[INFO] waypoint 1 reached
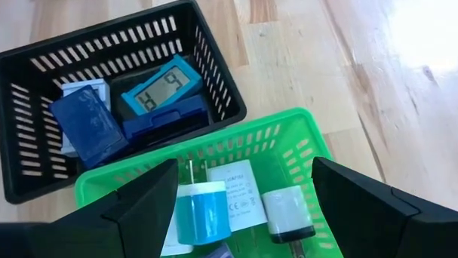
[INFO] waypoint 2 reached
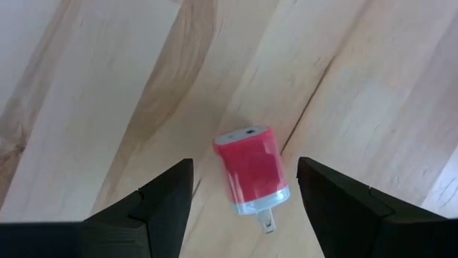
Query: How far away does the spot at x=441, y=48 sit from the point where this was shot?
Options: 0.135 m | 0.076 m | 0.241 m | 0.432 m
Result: 0.135 m
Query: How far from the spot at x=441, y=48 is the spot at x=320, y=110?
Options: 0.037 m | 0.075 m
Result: 0.075 m
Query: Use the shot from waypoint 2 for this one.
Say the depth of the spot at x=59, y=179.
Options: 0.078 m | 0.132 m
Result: 0.132 m
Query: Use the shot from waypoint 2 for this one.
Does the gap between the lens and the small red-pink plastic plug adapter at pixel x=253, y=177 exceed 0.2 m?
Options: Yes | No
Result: No
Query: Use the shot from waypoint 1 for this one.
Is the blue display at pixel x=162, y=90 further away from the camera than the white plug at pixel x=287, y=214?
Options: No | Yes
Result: Yes
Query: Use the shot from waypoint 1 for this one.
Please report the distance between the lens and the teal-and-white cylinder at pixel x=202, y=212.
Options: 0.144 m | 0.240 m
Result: 0.144 m
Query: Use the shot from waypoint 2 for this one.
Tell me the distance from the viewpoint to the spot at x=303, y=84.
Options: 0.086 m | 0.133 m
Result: 0.133 m
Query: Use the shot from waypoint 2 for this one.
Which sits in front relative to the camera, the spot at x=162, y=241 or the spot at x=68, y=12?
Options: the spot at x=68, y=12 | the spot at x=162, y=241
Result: the spot at x=162, y=241
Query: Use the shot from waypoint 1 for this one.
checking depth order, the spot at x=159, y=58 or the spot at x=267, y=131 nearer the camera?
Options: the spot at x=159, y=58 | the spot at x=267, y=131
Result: the spot at x=267, y=131
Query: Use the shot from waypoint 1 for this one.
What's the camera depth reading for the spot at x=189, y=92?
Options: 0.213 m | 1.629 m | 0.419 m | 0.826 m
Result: 0.213 m
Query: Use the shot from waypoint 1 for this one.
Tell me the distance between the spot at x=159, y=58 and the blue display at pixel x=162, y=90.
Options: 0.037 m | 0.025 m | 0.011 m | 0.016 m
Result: 0.037 m
